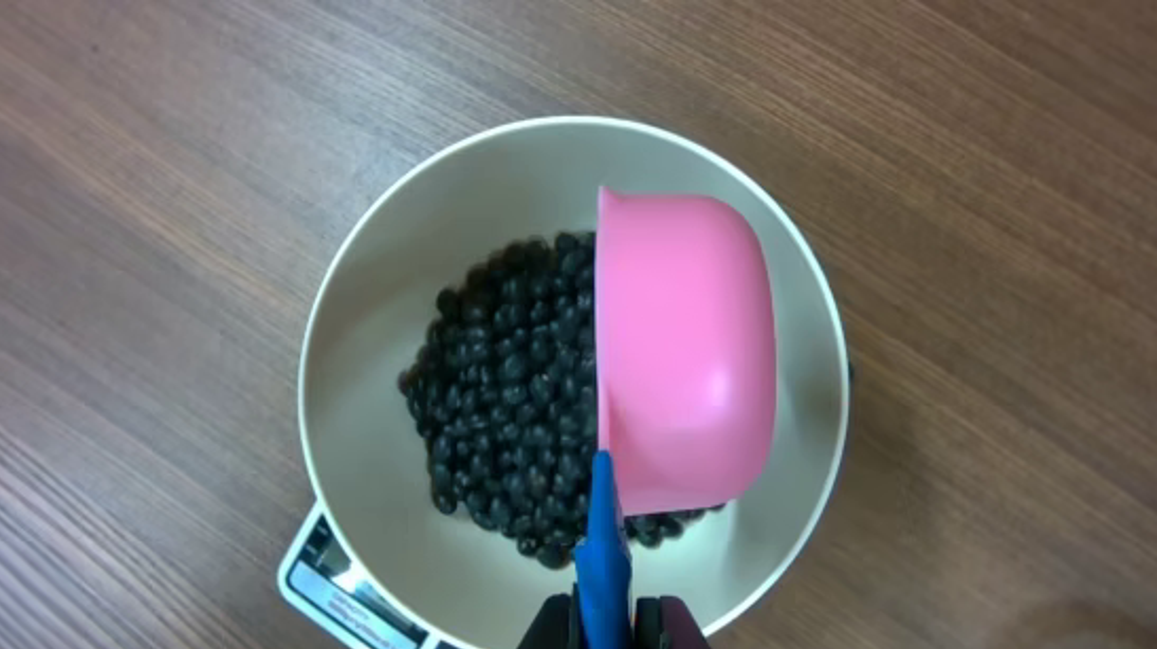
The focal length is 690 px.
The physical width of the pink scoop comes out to 1.4 inches.
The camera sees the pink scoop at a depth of 5.1 inches.
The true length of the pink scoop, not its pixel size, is 2.6 inches.
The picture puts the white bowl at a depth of 9.4 inches.
